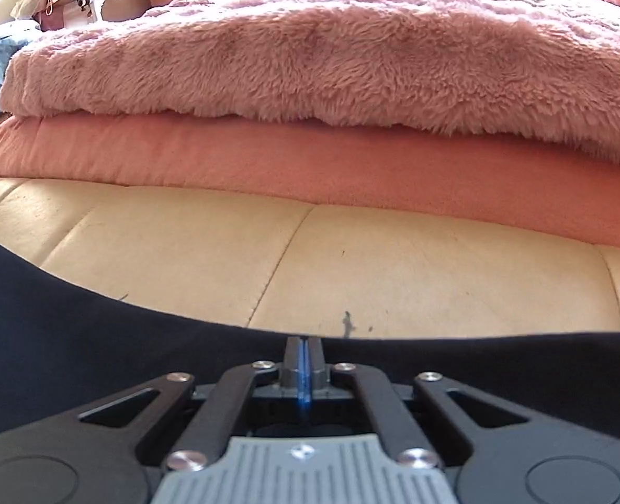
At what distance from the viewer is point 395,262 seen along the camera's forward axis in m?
0.209

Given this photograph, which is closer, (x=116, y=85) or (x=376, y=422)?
(x=376, y=422)

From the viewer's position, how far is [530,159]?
23.7 centimetres

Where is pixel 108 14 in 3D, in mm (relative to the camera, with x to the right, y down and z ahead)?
(-884, -1042, 1314)

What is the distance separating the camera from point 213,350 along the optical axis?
0.498ft

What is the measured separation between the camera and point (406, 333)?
0.175 meters

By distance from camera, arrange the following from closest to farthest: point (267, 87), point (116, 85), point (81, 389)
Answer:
point (81, 389)
point (267, 87)
point (116, 85)

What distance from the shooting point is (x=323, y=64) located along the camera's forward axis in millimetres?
266

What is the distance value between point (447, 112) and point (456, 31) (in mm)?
61

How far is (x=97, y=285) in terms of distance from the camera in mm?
227

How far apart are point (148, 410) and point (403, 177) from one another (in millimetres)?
223

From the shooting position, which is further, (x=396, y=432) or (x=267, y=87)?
(x=267, y=87)

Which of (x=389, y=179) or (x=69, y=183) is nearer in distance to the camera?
(x=389, y=179)

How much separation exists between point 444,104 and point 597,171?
12.5 centimetres

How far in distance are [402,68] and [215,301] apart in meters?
0.198

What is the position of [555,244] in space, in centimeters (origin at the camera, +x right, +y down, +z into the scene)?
(14.7, -0.5, 20.1)

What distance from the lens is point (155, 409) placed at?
0.230 ft

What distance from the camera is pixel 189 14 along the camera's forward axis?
13.53 inches

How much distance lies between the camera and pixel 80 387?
14.2 centimetres

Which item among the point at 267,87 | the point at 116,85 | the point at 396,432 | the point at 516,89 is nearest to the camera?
the point at 396,432

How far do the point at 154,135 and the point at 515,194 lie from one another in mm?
310

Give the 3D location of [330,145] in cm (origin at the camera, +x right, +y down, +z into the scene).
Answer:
(1.5, -7.9, 28.2)
